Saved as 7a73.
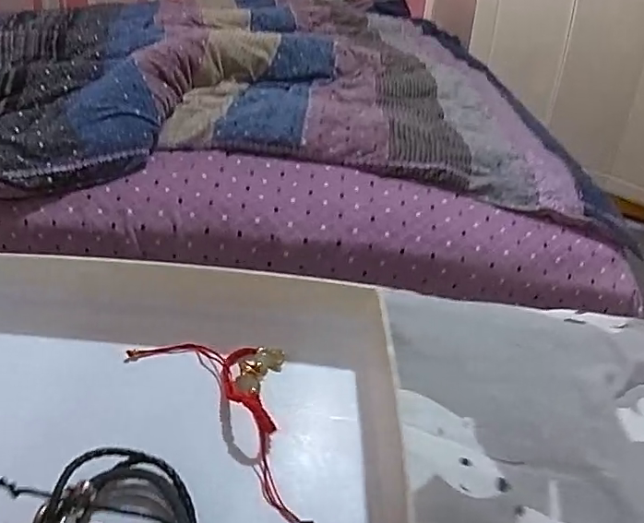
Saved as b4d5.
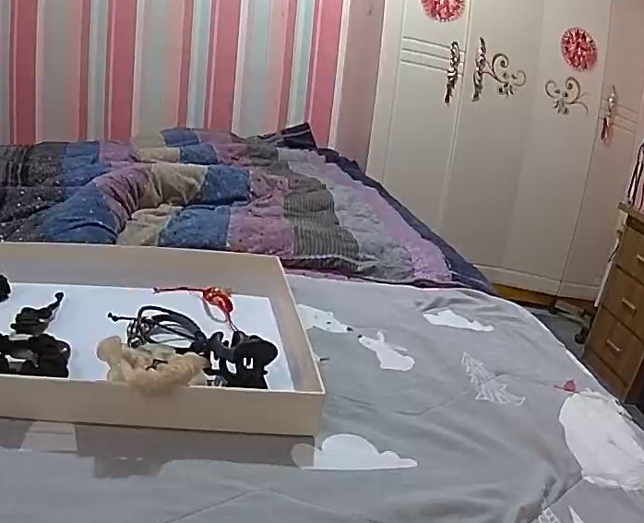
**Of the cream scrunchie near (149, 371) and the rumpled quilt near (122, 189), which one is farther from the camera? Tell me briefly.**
The rumpled quilt is the more distant one.

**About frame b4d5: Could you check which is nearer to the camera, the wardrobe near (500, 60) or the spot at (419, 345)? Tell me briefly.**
The spot at (419, 345), I think.

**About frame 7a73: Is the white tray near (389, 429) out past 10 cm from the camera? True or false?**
true

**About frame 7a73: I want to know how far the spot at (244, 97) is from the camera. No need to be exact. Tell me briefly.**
Somewhere near 116 cm.

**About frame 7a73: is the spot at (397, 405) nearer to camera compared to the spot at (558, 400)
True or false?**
true

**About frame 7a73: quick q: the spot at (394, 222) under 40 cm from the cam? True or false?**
false

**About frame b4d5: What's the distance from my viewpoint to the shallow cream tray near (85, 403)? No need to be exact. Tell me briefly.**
Maybe 31 cm.

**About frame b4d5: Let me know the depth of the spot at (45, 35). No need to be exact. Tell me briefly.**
It's about 260 cm away.

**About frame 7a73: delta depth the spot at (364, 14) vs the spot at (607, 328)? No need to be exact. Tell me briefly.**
About 183 cm further away.

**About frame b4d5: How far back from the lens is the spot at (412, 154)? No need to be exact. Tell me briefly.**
259 cm from the camera.

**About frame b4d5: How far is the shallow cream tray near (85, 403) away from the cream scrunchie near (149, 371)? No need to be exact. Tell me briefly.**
Estimated: 5 cm.

